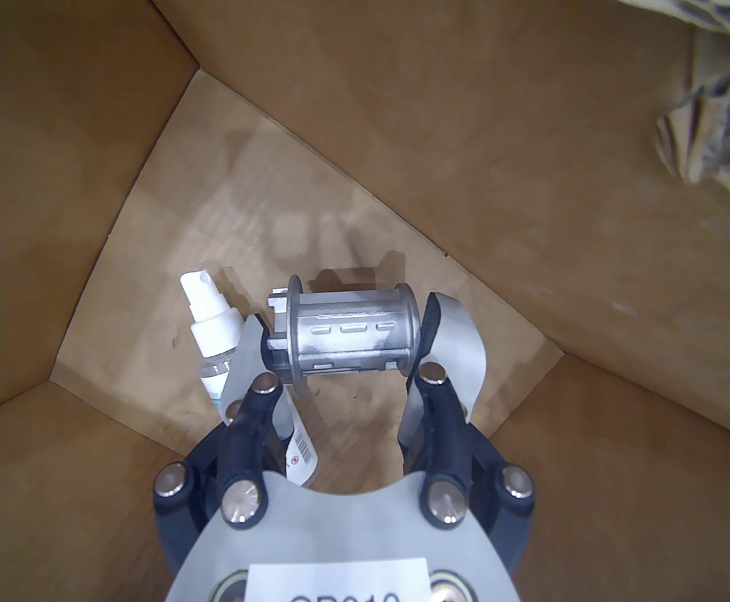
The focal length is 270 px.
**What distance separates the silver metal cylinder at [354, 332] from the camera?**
4.4in.

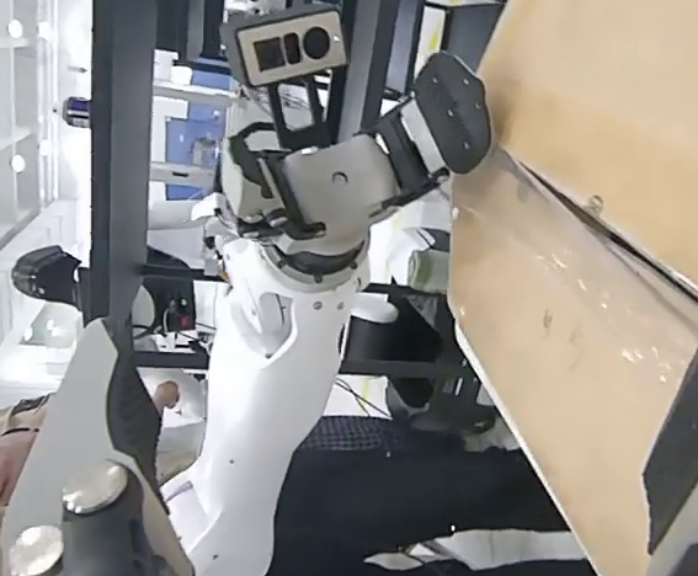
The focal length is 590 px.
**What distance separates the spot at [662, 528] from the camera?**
3.1in.

